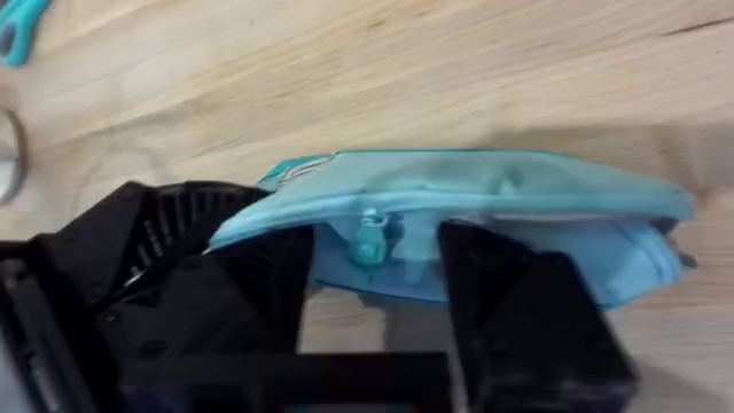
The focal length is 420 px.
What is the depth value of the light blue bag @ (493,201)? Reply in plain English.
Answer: The depth of the light blue bag @ (493,201) is 0.157m.
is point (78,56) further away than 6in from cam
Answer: yes
